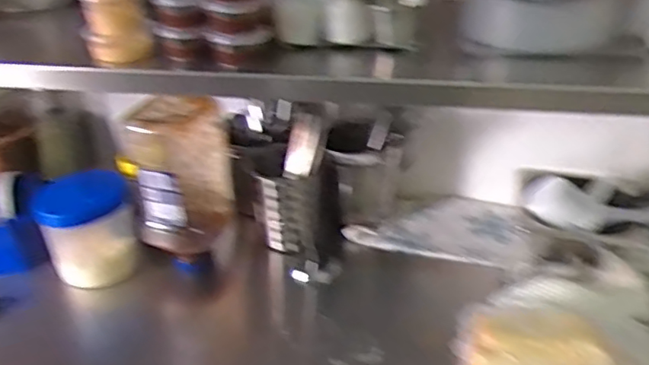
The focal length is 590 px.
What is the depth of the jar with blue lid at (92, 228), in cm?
79.4
